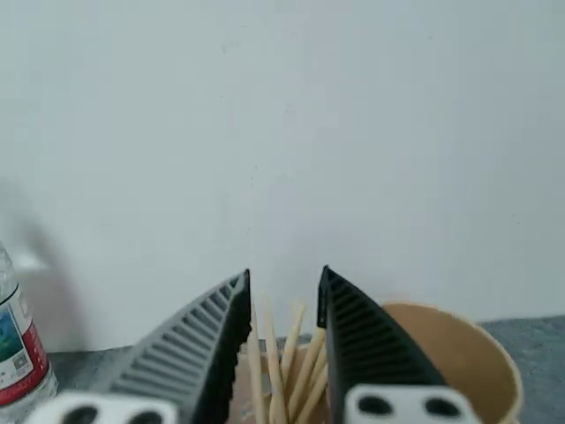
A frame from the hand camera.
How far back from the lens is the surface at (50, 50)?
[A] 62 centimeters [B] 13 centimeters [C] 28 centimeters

[C]

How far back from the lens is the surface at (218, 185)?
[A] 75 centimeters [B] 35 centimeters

[B]

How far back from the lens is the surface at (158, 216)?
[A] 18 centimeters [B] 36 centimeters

[B]

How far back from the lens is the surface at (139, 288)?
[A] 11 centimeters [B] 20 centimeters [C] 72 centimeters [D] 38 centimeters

[D]

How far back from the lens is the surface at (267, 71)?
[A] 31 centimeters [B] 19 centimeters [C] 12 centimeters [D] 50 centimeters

[A]

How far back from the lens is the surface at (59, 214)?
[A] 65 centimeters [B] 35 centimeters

[B]

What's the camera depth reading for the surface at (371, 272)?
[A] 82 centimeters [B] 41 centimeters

[B]

